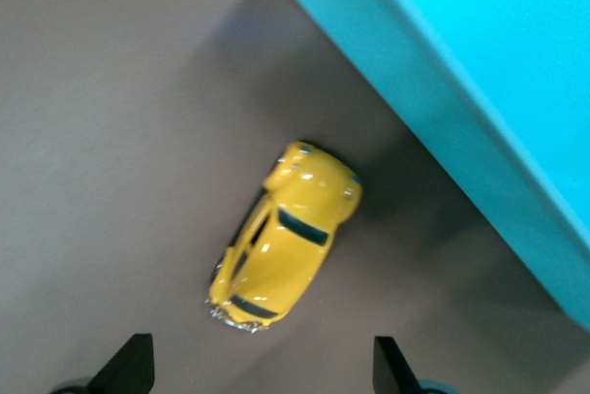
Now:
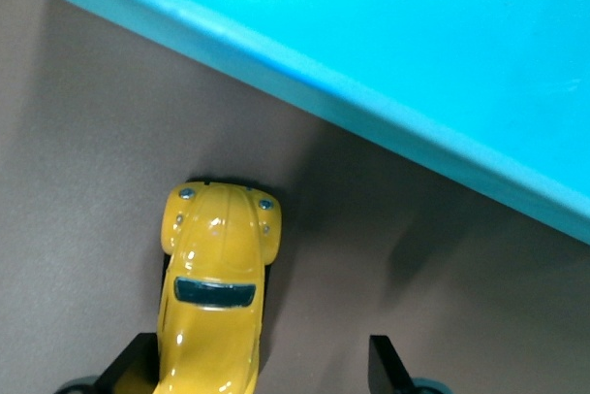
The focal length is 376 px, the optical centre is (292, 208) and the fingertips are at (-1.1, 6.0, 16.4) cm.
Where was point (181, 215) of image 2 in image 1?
[296, 164]
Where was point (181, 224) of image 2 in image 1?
[294, 170]
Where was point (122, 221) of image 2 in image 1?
[237, 154]
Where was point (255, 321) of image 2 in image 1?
[320, 259]
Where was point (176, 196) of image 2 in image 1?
[296, 148]
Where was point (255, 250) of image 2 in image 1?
[337, 209]
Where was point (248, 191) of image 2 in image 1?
[343, 165]
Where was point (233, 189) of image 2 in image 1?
[335, 159]
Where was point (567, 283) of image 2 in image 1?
[527, 322]
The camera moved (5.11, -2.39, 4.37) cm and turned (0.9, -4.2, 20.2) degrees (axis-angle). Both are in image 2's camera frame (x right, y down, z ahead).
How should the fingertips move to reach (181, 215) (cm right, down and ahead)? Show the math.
In image 1: (296, 164)
Lens distortion: small
With the camera's turn undone = (296, 164) rotated by (-0.9, 4.2, -20.2) degrees = (309, 166)
Parallax in x = 309 - 181 = 128 px
Pixels from centre = 309 - 292 = 17 px
Depth = (focal length * move right - pixels from centre * move ahead) / parallax = (376 * 5.11 - 17 * 4.37) / 128 = (1921.36 - 74.29) / 128 = 1847.07 / 128 = 14.4 cm
Right of the camera = (x - centre x) * depth / focal length = (181 - 292) * 14.4 / 376 = -4.3 cm
Down from the camera = (y - centre y) * depth / focal length = (215 - 208) * 14.4 / 376 = 0.3 cm
Offset = (right, down, depth) - fingertips = (-4.3, 0.3, 14.4) - (-1.1, 6.0, 16.4) = (-3.2, -5.7, -2.0) cm
Would the fingertips close on that exact spot? no
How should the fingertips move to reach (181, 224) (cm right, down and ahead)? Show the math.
In image 1: (294, 170)
Lens distortion: small
With the camera's turn undone = (294, 170) rotated by (-0.9, 4.2, -20.2) degrees = (309, 173)
Parallax in x = 309 - 181 = 128 px
Pixels from centre = 309 - 292 = 17 px
Depth = (focal length * move right - pixels from centre * move ahead) / parallax = (376 * 5.11 - 17 * 4.37) / 128 = (1921.36 - 74.29) / 128 = 1847.07 / 128 = 14.4 cm
Right of the camera = (x - centre x) * depth / focal length = (181 - 292) * 14.4 / 376 = -4.3 cm
Down from the camera = (y - centre y) * depth / focal length = (224 - 208) * 14.4 / 376 = 0.6 cm
Offset = (right, down, depth) - fingertips = (-4.3, 0.6, 14.4) - (-1.1, 6.0, 16.4) = (-3.2, -5.4, -2.0) cm
Would the fingertips close on that exact spot? no
